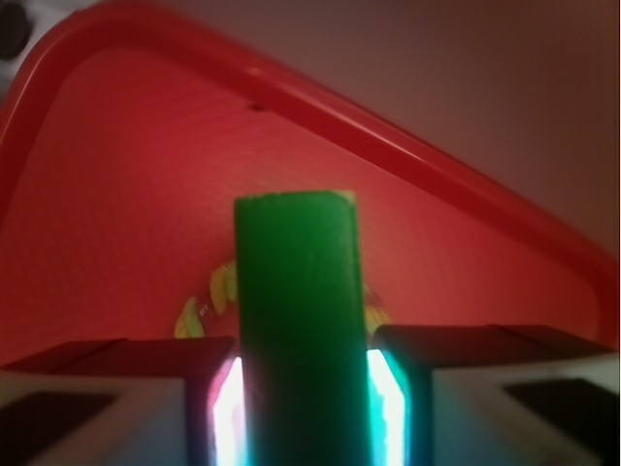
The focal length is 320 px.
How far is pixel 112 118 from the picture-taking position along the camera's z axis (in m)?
0.155

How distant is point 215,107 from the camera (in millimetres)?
161

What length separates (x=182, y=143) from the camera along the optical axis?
160 mm

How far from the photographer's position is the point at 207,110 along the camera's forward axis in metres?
0.161

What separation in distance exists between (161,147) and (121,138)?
2.0 centimetres

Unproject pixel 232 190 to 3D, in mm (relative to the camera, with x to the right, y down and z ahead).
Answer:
(-32, -24, 164)

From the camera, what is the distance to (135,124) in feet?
0.514

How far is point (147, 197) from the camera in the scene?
159mm

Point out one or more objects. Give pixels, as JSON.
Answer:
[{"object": "green block", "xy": [299, 321]}]

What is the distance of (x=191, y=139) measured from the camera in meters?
0.161

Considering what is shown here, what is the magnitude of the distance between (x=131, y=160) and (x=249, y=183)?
6.0 centimetres

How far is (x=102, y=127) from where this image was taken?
0.155 m

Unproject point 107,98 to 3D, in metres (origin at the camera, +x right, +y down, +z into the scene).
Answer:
(-0.094, -0.070, 0.155)
